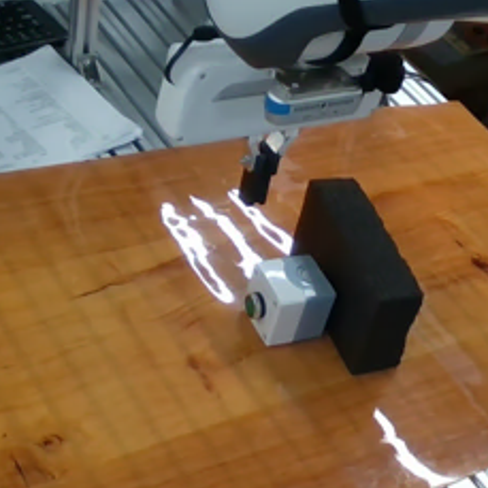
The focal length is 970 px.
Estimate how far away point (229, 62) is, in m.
0.731
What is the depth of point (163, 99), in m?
0.753
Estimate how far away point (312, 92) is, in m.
0.798
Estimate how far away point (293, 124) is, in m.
0.812
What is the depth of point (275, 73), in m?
0.754
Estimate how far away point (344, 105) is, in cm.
83.0
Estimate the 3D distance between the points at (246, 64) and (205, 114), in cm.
4.9
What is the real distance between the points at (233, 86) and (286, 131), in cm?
8.7
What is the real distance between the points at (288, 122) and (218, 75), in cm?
9.4
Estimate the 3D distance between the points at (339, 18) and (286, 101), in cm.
25.8
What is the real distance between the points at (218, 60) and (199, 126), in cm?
5.6
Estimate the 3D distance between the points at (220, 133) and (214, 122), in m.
0.014
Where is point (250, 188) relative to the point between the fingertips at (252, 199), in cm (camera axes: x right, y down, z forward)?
0.0, -0.7, -2.3
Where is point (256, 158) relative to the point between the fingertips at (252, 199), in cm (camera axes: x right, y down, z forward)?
0.7, -2.9, -4.7
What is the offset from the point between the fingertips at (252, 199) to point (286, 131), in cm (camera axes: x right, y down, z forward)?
3.3, -5.2, -5.4
